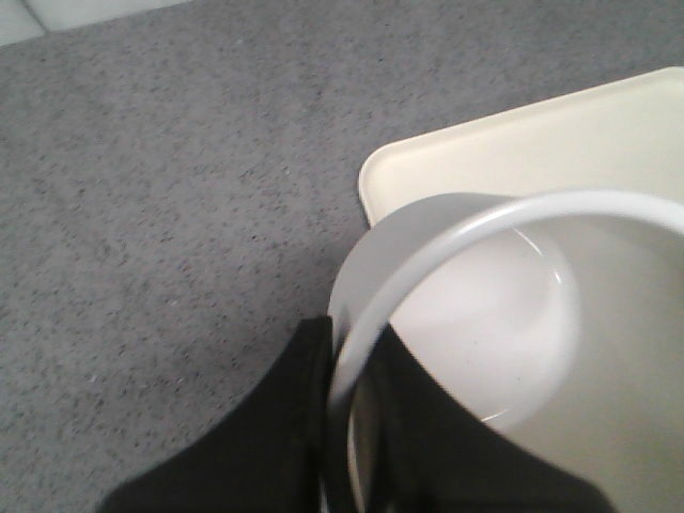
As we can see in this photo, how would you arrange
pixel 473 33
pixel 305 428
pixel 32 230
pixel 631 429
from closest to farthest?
pixel 305 428 → pixel 631 429 → pixel 32 230 → pixel 473 33

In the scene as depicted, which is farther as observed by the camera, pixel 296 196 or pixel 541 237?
pixel 296 196

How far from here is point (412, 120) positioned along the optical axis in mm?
436

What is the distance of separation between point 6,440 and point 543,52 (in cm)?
50.6

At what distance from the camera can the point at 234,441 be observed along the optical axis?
0.231 feet

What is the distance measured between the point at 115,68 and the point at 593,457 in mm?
450

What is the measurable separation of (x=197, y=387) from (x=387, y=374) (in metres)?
0.296

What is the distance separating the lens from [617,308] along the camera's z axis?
6.33 inches

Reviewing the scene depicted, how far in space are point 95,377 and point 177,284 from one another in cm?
8.1

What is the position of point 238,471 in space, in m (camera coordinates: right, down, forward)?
(-0.012, 0.028, 0.063)

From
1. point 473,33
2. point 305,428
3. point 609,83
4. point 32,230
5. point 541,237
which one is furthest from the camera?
point 473,33

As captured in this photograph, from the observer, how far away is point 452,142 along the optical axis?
0.424m

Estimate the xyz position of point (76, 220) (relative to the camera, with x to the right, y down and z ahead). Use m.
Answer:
(-0.202, -0.009, 0.401)

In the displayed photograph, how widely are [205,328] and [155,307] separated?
0.040m

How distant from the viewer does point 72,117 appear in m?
0.434

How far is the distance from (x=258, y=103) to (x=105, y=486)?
0.301 meters

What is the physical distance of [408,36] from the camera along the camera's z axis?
46.8cm

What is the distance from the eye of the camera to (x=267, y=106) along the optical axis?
1.446 feet

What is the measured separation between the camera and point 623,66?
45.7 centimetres

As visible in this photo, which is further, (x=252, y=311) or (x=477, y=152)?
(x=477, y=152)

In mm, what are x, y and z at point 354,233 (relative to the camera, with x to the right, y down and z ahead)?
(9, 1, 399)

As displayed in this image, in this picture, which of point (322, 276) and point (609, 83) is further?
point (609, 83)

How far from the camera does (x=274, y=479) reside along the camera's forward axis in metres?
0.061
